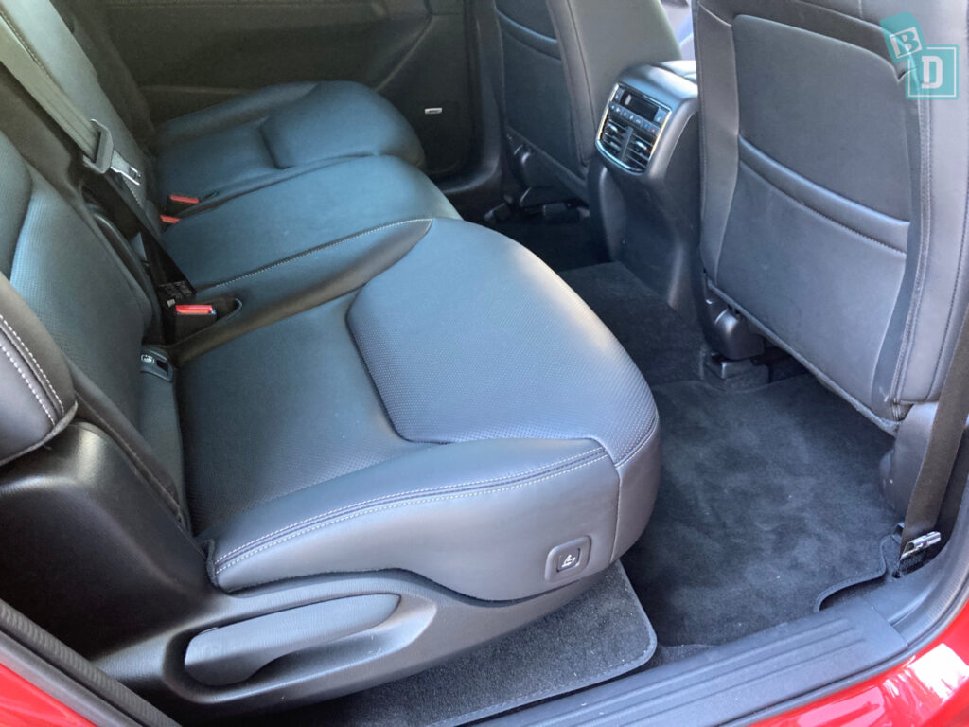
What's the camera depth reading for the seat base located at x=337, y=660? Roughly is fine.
4 ft
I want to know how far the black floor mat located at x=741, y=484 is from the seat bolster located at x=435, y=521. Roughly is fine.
2 ft
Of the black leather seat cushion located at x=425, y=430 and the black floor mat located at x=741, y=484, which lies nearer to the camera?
the black leather seat cushion
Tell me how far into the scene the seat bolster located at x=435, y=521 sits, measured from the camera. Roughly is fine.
4 ft
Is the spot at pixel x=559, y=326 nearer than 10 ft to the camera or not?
yes
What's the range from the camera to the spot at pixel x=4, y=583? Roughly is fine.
3 ft
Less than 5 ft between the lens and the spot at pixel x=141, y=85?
no
